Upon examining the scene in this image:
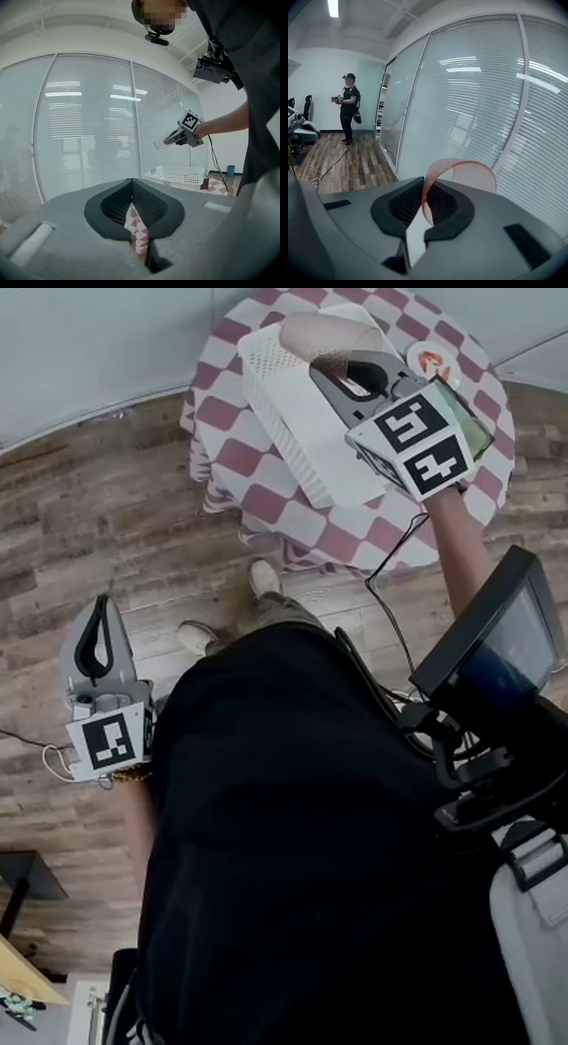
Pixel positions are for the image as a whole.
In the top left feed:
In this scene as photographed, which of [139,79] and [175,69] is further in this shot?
[175,69]

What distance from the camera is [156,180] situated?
47.5 cm

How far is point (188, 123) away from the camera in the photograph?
0.325m

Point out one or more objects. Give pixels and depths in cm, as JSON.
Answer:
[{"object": "basket", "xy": [178, 176], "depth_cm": 61.9}]

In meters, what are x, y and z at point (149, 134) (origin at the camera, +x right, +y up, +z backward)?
(0.123, 0.073, -1.053)

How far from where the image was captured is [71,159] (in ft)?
2.001

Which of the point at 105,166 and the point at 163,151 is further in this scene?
the point at 163,151

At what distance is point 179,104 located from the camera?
1.479 m

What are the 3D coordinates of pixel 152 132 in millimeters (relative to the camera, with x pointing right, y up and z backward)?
(162, 97, -1076)

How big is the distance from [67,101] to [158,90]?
1.292 m

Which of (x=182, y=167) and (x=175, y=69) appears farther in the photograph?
(x=175, y=69)

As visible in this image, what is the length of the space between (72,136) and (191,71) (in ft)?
11.481

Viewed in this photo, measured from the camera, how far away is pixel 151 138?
1.063 m

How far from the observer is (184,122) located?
1.080ft

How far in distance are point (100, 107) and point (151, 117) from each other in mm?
649

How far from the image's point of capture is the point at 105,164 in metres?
0.768

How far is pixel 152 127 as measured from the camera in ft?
3.575

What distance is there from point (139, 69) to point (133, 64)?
0.140 m
